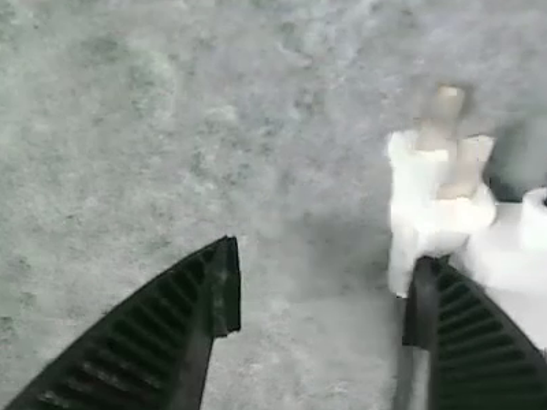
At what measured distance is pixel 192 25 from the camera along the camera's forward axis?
11.7 centimetres

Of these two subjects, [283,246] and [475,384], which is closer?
[475,384]

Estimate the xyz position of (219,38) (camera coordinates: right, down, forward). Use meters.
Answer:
(-0.010, -0.032, 0.117)

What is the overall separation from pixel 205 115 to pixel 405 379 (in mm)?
86

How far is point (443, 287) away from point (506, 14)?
0.049 metres

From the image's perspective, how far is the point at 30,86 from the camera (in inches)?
5.37

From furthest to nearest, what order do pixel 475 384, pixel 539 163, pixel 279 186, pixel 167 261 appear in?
pixel 167 261 > pixel 279 186 > pixel 539 163 > pixel 475 384

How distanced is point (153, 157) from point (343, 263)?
1.95 inches

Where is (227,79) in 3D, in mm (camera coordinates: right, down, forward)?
(-9, -25, 122)

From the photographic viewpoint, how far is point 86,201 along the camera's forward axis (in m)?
0.153

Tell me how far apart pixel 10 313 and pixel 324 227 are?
4.22 inches

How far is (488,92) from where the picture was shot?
108mm

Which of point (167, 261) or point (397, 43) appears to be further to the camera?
point (167, 261)

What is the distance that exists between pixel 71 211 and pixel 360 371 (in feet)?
0.277

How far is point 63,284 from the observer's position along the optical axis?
0.175 m

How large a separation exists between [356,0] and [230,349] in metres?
0.104

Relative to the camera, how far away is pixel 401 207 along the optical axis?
0.418ft

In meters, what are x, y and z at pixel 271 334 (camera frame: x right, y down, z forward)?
(0.000, 0.034, 0.165)

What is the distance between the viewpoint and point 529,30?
0.100 m

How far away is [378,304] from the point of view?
0.148 metres

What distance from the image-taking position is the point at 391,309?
0.484ft

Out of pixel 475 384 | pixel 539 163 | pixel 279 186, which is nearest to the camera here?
pixel 475 384

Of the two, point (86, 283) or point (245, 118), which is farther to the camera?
point (86, 283)
